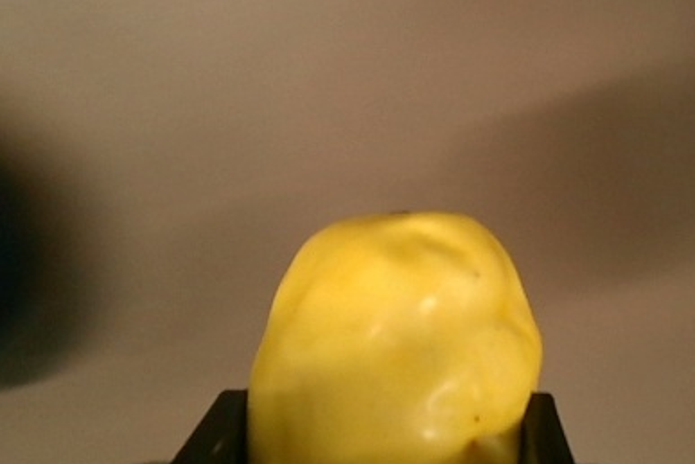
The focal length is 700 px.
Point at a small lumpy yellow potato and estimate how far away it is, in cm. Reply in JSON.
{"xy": [392, 382], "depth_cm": 13.3}
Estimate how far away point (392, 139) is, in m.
0.294
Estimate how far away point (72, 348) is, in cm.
34.5
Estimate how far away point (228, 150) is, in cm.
30.2
